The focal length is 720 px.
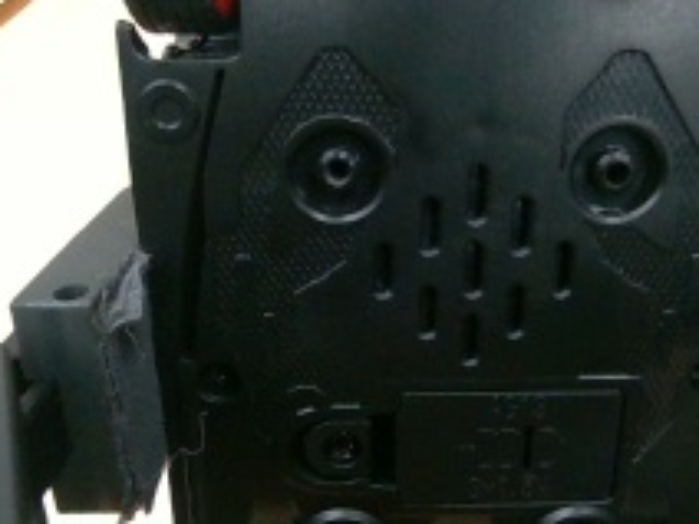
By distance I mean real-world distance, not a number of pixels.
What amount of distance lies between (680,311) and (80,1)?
0.702 ft

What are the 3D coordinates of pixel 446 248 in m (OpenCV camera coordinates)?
(0.011, -0.002, 0.079)

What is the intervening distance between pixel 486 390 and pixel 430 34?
0.135 ft

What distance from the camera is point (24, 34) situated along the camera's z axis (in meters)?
0.227

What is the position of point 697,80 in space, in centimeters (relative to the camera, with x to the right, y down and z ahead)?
(3.7, -1.9, 7.3)

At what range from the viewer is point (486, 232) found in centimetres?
7.8

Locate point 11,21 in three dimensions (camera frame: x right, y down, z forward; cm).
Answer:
(-10.6, -7.6, 23.0)

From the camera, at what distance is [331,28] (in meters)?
0.074

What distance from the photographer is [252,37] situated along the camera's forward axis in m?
0.075

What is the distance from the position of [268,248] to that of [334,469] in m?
0.029

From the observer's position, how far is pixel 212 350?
86 mm

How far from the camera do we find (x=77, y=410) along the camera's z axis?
77 mm

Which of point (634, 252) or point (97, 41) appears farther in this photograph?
point (97, 41)

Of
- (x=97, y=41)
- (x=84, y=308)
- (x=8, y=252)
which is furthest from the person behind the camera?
(x=97, y=41)

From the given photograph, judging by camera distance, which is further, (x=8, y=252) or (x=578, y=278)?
(x=8, y=252)

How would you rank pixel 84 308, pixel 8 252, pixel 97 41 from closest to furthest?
pixel 84 308 → pixel 8 252 → pixel 97 41

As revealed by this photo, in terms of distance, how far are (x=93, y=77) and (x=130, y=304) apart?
6.22 inches

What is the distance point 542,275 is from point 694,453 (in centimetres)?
3.1

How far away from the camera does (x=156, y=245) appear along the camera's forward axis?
0.082 meters

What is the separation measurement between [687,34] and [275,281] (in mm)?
52

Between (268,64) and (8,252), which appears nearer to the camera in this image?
(268,64)

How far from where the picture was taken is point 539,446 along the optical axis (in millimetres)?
86

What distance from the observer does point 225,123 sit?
0.078m
